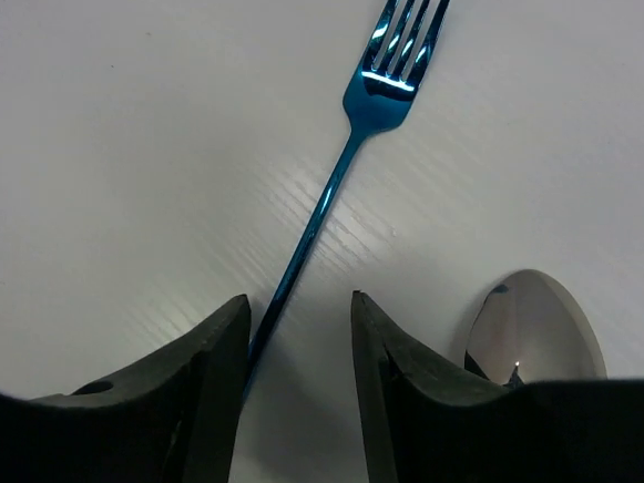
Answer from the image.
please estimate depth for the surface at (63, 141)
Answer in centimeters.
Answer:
About 17.0 centimeters
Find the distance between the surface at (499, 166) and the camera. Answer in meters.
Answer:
About 0.152 meters
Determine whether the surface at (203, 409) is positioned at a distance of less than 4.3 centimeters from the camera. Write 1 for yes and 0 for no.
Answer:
0
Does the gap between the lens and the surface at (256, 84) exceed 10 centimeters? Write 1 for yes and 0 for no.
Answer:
1
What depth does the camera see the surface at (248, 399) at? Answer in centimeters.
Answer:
About 15.2 centimeters
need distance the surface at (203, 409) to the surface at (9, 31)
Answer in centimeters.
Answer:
About 18.4 centimeters
